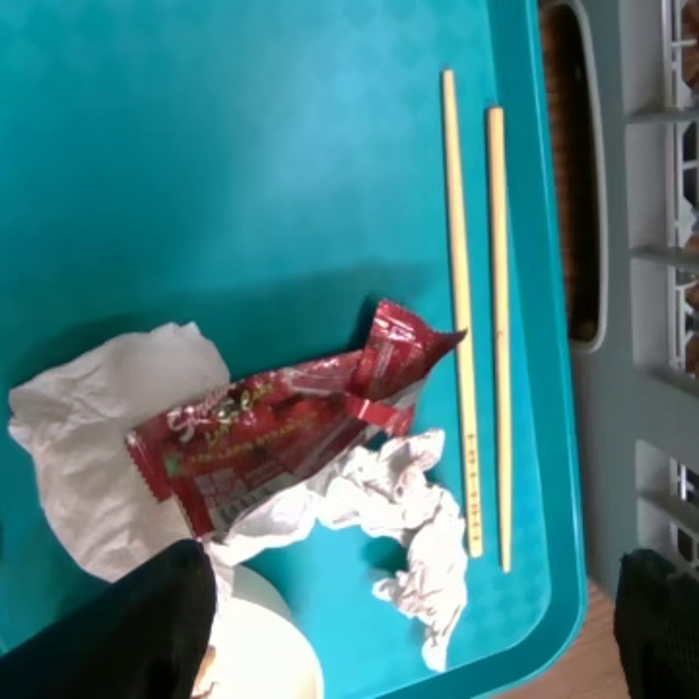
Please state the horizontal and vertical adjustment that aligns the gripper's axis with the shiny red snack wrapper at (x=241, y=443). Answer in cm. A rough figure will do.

7 centimeters to the left, then 7 centimeters down.

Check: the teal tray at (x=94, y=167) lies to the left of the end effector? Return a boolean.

True

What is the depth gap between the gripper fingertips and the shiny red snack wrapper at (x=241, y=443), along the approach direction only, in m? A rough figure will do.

Approximately 0.14 meters.

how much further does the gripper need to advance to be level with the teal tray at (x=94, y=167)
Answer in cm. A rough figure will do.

Approximately 18 centimeters.

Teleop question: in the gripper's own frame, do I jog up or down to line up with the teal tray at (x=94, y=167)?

Up.

